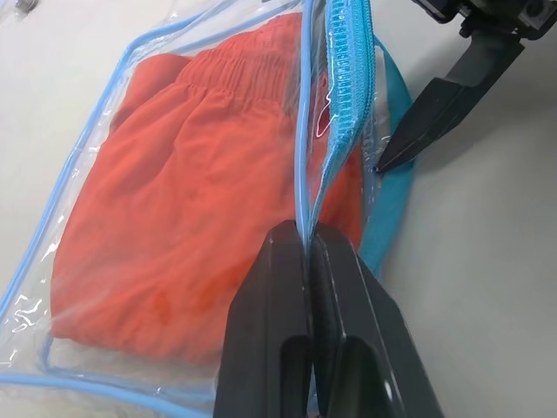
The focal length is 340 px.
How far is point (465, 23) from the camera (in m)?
0.150
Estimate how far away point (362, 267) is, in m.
0.070
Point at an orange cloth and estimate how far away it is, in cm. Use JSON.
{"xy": [186, 189], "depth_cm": 15.0}
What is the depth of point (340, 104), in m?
0.095
